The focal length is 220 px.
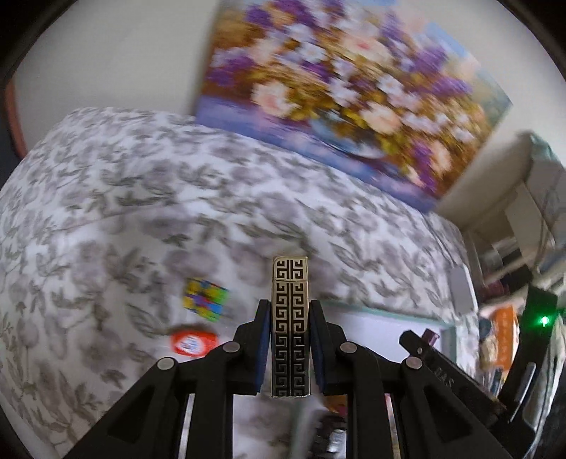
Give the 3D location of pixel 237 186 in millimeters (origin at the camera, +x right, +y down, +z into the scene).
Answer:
(-75, -95, 320)

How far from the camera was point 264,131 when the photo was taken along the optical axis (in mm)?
376

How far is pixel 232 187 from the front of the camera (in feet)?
1.037

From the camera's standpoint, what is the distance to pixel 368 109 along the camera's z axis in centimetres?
31.1

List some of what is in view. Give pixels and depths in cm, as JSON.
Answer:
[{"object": "gold key-pattern lighter", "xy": [290, 328], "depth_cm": 10.6}]

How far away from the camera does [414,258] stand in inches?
14.51

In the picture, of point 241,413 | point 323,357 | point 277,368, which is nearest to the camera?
point 323,357

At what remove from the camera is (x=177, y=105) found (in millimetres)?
383

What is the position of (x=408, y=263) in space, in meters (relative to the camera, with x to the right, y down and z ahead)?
(0.227, 0.027, 0.359)

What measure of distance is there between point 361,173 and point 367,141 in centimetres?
7.4

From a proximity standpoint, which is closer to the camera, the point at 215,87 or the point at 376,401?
the point at 376,401

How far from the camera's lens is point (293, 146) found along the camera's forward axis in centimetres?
39.5

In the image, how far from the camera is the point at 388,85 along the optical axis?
0.875 feet

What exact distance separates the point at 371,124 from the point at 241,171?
25.3 cm

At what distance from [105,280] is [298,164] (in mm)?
368

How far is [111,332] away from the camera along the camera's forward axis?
175 mm

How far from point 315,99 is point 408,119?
0.579 ft

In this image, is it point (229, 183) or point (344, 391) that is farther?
point (229, 183)
